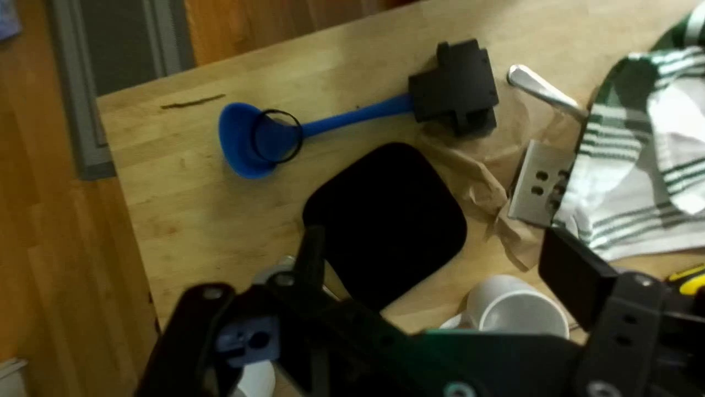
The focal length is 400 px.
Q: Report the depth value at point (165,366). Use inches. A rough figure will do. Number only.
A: 3
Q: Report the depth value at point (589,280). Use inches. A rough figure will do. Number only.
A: 5
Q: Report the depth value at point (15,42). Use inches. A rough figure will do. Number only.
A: 59
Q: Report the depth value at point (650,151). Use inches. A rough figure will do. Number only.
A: 17
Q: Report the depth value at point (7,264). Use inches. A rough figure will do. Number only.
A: 61
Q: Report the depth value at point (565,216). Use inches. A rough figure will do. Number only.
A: 17
